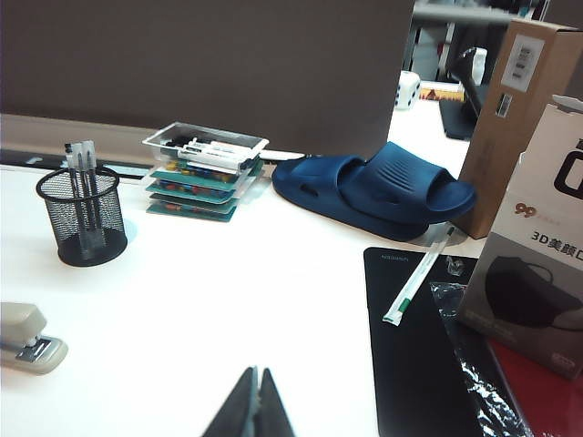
Give the depth of the point at <540, 357> relative to the camera. Report lengths in millimetres.
=> roughly 420 mm
How far off is the point at <209, 360> from whoever took this picture? Report lengths in millimetres.
=> roughly 413 mm
Say how far the point at <311, 204> is from the point at <164, 412>. Report lengths in millimetres.
=> roughly 377 mm
